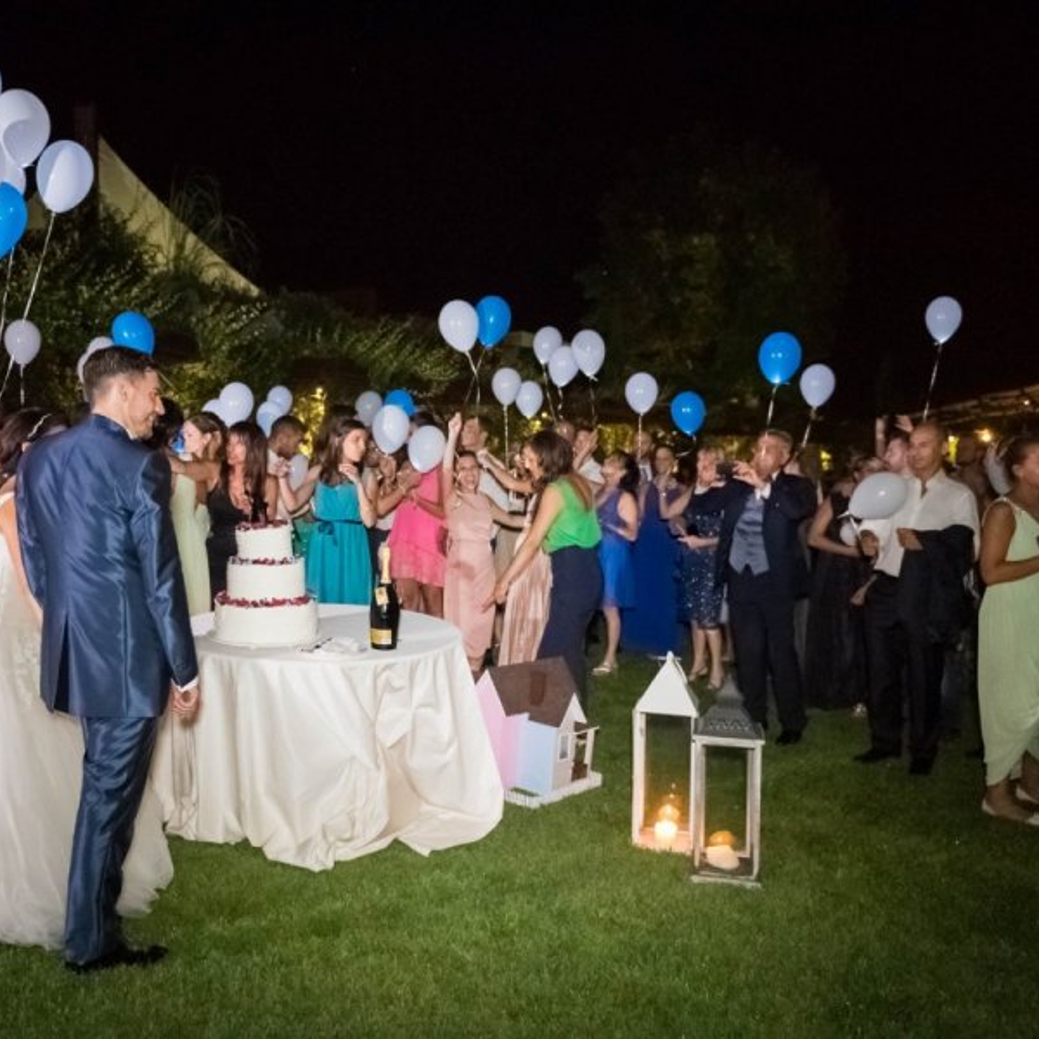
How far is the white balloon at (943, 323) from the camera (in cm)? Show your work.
Edge pixels: (943, 295), (943, 344)
Real size ≈ 37.8 cm
Size in pixels = 344 - 295 = 49 px
Focal length ≈ 1090 px
Distance = focal length × real size / size in pixels = 1090 × 37.8 / 49 = 840.9 cm
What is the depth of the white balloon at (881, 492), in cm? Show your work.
Edge pixels: (850, 496), (908, 496)
Real size ≈ 29.4 cm
Size in pixels = 908 - 850 = 58 px
Distance = focal length × real size / size in pixels = 1090 × 29.4 / 58 = 552.5 cm
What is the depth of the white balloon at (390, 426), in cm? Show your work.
Edge pixels: (389, 403), (389, 454)
Real size ≈ 35.4 cm
Size in pixels = 454 - 403 = 51 px
Distance = focal length × real size / size in pixels = 1090 × 35.4 / 51 = 756.6 cm
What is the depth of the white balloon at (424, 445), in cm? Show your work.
Edge pixels: (426, 424), (426, 472)
Real size ≈ 31.2 cm
Size in pixels = 472 - 424 = 48 px
Distance = focal length × real size / size in pixels = 1090 × 31.2 / 48 = 708.5 cm
